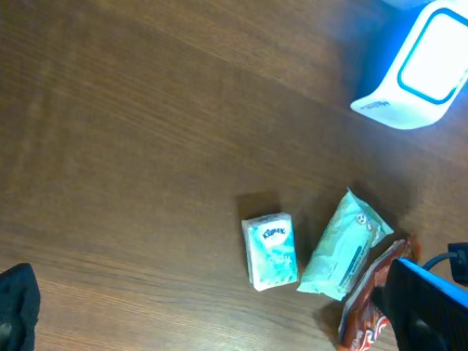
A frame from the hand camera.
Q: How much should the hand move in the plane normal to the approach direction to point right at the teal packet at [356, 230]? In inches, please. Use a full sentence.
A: Move the gripper 6 inches to the right and 7 inches down.
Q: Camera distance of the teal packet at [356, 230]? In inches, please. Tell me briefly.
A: It's roughly 16 inches from the lens.
